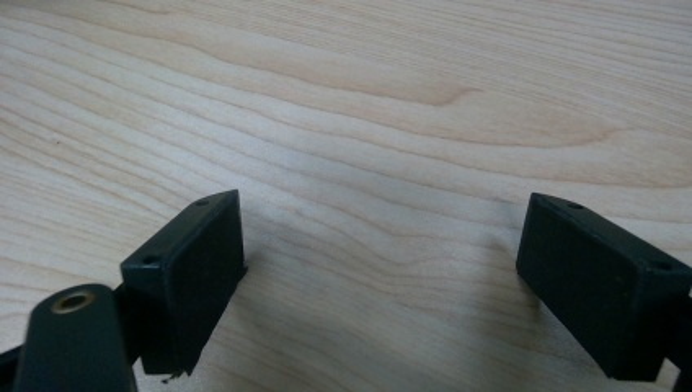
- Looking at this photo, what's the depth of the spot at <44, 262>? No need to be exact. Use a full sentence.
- From the viewpoint of this photo, the spot at <44, 262> is 0.10 m away.
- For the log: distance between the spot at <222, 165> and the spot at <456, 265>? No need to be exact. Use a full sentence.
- The spot at <222, 165> and the spot at <456, 265> sit about 0.08 m from each other.
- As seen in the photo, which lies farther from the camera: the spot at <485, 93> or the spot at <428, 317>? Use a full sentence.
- Of the spot at <485, 93> and the spot at <428, 317>, the more remote from the camera is the spot at <485, 93>.
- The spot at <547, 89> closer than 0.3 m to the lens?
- yes
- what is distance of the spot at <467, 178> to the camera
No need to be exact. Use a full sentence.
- The spot at <467, 178> appears at a camera distance of 0.11 m.
